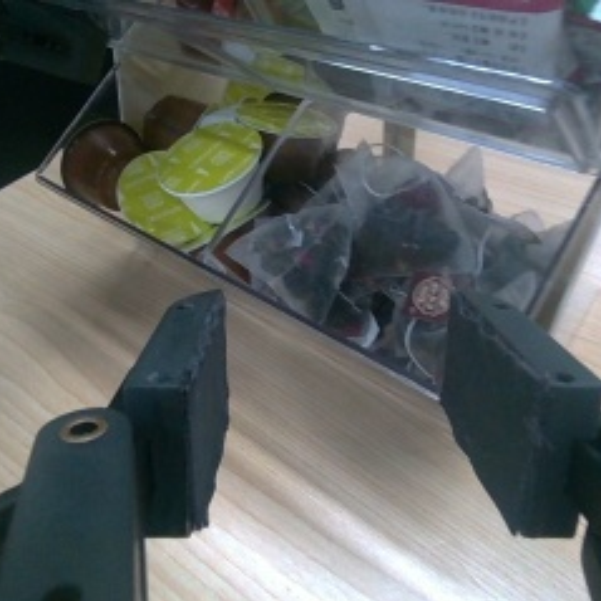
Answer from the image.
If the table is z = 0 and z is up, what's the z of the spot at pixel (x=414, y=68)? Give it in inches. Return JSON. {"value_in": 6.0}
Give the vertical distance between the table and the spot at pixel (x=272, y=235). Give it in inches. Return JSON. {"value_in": 3.1}
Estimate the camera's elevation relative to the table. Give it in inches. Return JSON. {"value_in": 8.9}
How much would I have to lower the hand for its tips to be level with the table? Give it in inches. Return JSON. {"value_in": 5.6}
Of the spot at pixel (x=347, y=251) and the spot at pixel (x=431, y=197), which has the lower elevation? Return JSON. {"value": "spot at pixel (x=347, y=251)"}
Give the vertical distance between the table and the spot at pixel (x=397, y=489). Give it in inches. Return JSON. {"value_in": 0.0}
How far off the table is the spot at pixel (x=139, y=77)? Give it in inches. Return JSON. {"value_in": 4.1}
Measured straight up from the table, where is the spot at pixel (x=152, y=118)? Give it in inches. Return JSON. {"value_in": 3.4}
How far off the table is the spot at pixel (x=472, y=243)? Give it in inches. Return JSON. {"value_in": 3.6}
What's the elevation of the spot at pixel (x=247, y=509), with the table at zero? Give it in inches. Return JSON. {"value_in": 0.0}
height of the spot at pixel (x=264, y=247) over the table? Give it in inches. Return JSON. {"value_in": 3.0}
